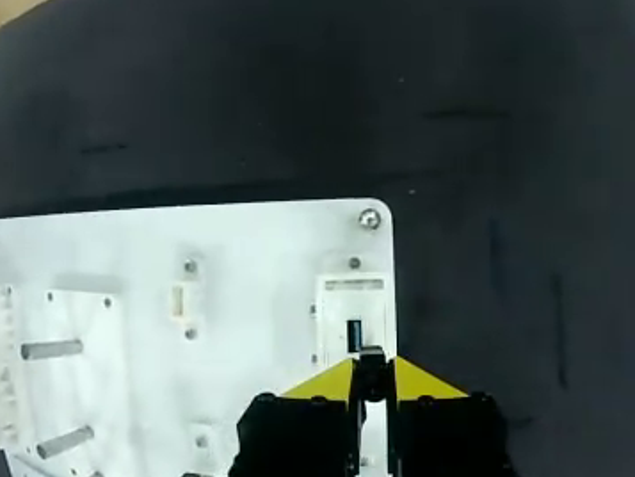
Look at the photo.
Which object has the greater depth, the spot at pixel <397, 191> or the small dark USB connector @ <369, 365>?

spot at pixel <397, 191>

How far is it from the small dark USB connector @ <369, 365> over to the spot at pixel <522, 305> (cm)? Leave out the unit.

9.1

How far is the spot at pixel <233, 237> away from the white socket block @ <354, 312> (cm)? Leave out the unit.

6.9

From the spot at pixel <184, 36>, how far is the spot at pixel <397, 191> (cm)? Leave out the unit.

16.9

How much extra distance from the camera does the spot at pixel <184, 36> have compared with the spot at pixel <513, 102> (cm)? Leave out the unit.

3.7

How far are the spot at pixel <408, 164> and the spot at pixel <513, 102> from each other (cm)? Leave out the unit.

6.9

